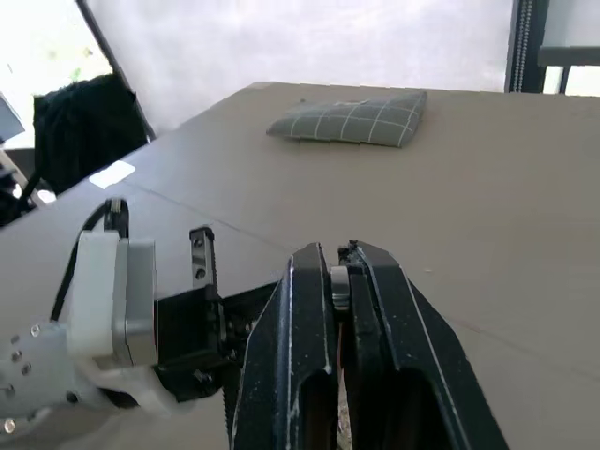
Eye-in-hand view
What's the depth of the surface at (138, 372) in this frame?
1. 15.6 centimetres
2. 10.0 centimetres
1. 15.6 centimetres
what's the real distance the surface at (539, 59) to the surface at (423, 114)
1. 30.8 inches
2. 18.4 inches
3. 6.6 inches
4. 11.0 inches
4. 11.0 inches
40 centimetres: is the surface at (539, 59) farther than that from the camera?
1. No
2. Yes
2. Yes
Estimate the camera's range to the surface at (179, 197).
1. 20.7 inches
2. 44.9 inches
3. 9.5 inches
1. 20.7 inches
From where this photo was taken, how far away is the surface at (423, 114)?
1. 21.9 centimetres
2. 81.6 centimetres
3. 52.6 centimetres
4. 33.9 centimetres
3. 52.6 centimetres
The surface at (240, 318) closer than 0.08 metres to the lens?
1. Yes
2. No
2. No
